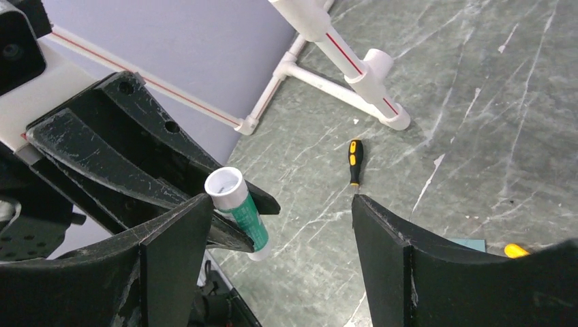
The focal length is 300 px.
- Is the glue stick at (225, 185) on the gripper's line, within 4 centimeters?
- yes
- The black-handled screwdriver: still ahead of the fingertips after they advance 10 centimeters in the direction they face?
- yes
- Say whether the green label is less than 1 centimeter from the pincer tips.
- no
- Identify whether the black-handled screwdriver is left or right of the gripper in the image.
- My answer: right.
